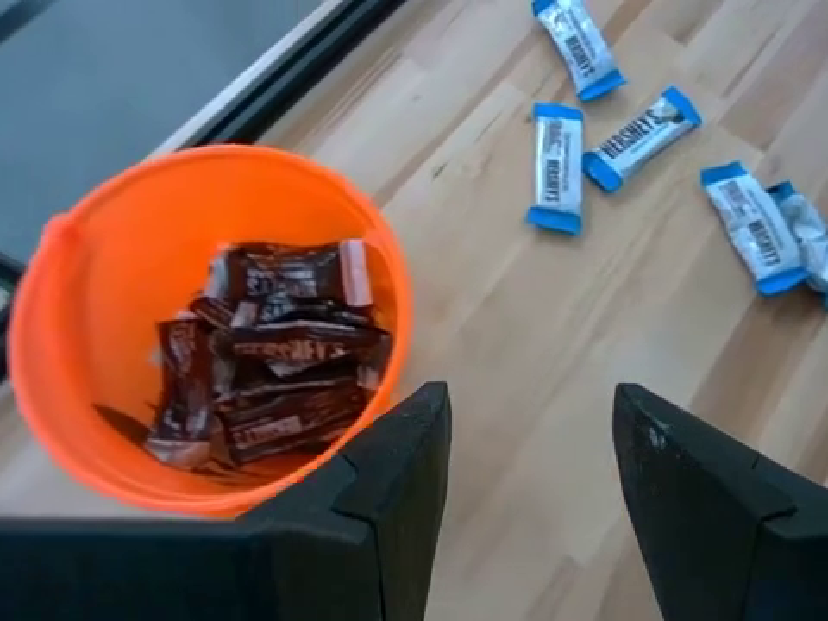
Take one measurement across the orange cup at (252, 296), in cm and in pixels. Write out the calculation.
Real span ≈ 14.6 cm
Opposite edges: (42, 442), (377, 210)
Apparent span = √((377 - 42)² + (442 - 210)²) = 407 px
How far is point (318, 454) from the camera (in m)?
0.289
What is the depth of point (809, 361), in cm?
34.3
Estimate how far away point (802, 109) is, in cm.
40.2
